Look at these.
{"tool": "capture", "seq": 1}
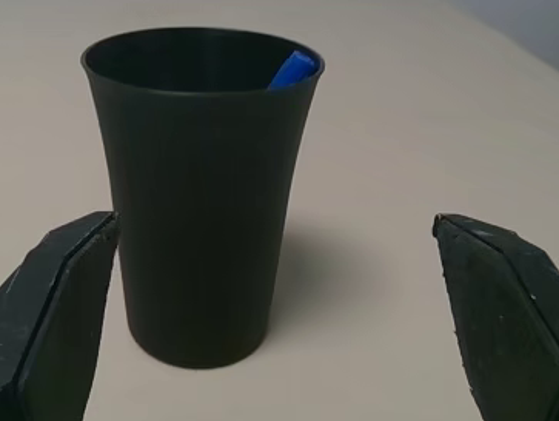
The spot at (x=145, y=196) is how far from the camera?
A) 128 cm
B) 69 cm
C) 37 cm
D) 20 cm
D
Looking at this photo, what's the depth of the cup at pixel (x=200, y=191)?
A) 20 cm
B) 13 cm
A
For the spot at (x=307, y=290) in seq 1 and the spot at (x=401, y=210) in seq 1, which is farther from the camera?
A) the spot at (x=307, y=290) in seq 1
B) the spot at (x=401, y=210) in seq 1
B
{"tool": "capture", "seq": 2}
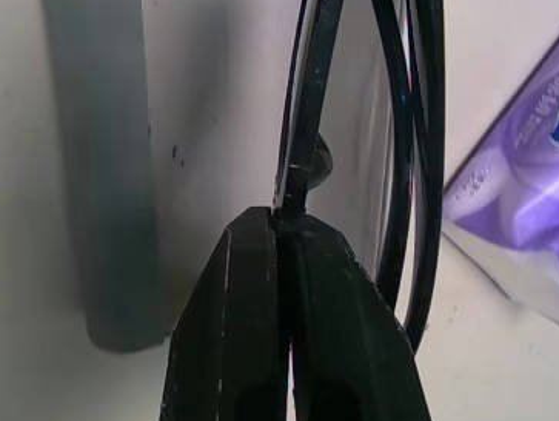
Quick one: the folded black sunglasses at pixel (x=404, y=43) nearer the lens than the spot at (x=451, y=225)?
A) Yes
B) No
A
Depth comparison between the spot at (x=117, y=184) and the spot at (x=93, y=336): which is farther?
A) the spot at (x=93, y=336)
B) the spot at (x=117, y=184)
A
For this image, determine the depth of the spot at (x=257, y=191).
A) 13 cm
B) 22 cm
B
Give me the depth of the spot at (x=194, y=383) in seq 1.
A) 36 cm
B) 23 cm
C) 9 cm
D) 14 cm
B
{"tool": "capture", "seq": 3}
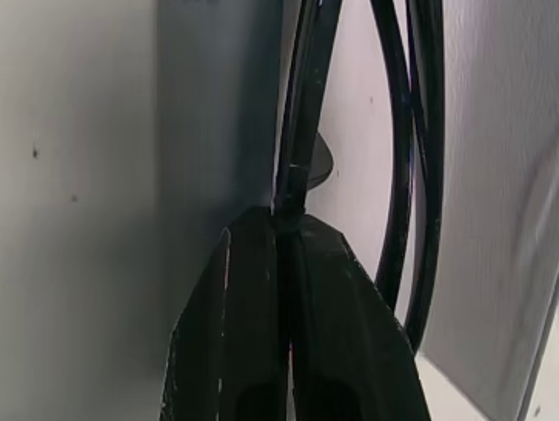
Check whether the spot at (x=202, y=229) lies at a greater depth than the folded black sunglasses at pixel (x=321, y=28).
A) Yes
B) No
A
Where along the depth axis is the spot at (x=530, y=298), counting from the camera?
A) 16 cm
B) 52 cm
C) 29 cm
A
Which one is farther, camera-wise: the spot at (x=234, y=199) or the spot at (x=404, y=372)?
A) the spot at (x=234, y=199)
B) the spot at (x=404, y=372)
A
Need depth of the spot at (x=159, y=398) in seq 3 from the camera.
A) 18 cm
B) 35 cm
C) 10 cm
A
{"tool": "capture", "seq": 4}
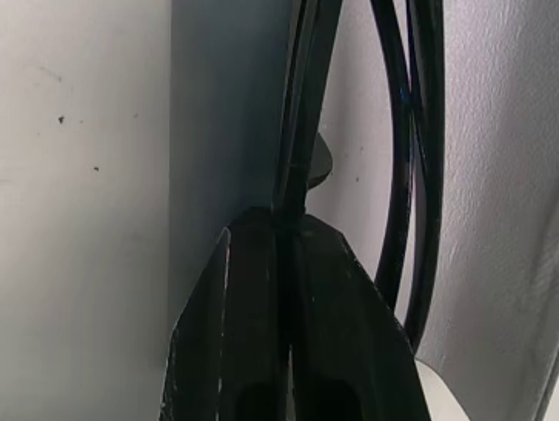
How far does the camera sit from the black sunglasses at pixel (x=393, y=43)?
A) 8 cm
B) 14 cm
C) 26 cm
B
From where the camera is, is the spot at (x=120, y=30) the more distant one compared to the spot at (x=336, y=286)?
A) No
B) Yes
B
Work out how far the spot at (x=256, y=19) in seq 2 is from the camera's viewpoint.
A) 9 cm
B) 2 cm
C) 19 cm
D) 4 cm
C
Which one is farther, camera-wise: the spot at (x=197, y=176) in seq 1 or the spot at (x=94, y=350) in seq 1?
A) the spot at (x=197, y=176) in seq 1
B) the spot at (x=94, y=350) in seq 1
A
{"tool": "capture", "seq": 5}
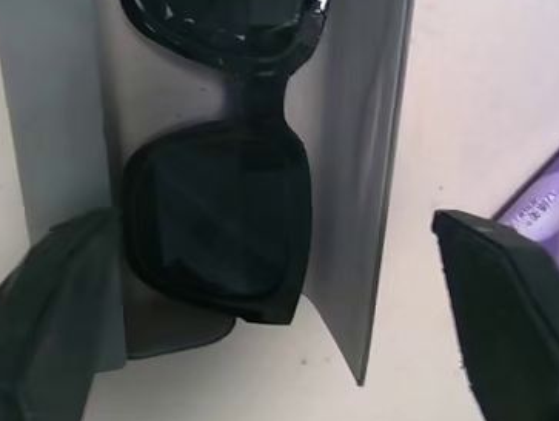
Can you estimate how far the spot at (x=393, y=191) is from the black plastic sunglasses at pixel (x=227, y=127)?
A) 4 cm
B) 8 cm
B
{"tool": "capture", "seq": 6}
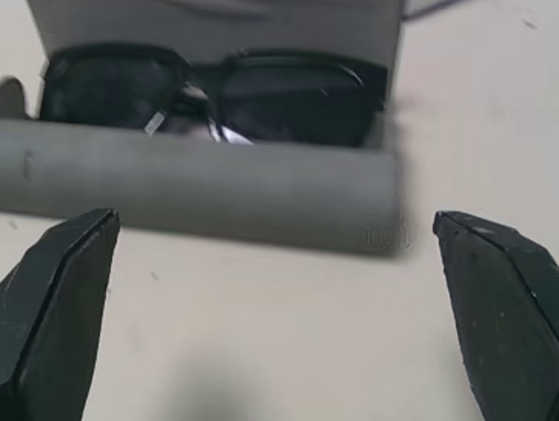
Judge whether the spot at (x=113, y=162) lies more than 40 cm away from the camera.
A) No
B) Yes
A
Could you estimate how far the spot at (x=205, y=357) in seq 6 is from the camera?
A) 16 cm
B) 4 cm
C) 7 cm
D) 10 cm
A
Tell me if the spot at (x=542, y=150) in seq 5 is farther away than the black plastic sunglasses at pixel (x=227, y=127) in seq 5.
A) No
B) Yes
B
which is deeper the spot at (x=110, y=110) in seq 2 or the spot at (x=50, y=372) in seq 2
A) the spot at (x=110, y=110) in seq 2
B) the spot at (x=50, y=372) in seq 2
B
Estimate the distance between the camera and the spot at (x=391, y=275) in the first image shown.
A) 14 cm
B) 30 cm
B
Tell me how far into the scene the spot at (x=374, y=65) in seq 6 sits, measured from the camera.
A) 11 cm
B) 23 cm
B
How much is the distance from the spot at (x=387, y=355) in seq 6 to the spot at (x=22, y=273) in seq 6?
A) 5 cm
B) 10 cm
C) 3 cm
B
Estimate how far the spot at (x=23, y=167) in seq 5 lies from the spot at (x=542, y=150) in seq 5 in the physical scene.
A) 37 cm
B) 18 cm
B
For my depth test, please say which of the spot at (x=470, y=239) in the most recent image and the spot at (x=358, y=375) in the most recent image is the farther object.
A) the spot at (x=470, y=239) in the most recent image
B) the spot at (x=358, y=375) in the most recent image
B
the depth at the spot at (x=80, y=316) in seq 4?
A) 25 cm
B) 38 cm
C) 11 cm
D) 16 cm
D
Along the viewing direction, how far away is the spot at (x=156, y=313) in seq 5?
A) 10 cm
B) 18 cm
B
